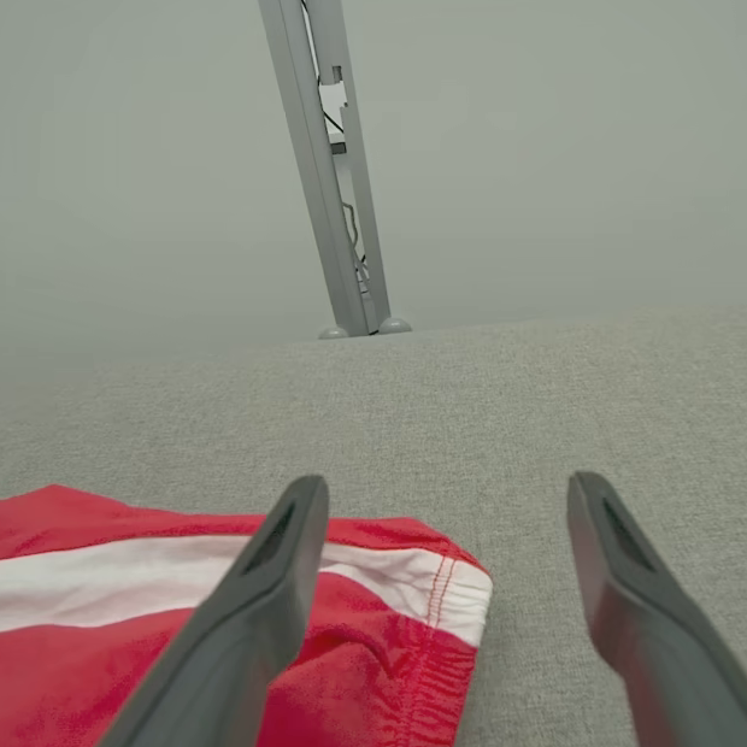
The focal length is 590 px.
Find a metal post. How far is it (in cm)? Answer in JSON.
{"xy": [324, 152], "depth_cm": 60.4}
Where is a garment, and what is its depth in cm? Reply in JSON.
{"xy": [30, 669], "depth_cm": 15.1}
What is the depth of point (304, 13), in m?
0.539
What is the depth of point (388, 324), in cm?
71.5
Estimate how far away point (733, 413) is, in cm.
29.4
